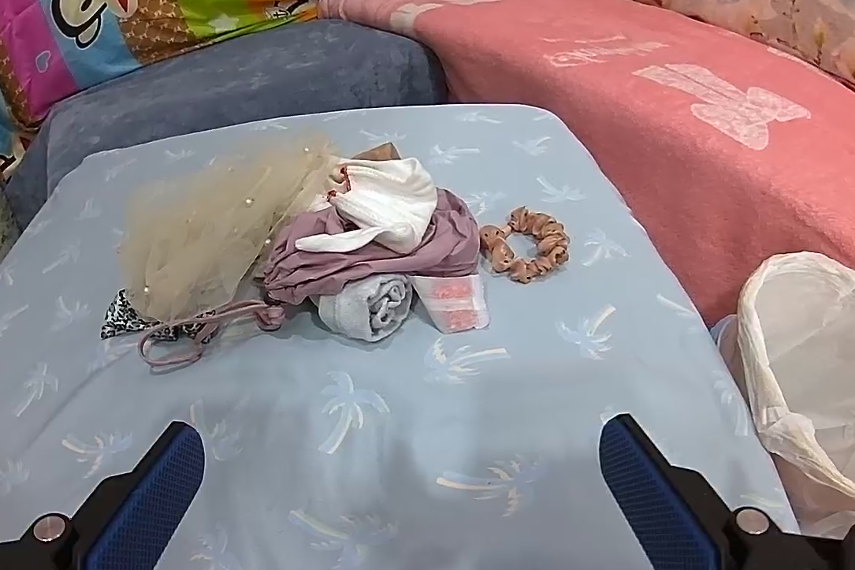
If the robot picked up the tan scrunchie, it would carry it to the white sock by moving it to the left in the frame.
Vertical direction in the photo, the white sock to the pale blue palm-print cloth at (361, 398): down.
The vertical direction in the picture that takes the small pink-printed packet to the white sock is up.
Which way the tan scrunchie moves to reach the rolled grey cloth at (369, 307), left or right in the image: left.
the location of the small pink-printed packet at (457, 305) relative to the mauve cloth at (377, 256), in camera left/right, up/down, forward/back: 5 cm right, 3 cm down and 2 cm forward
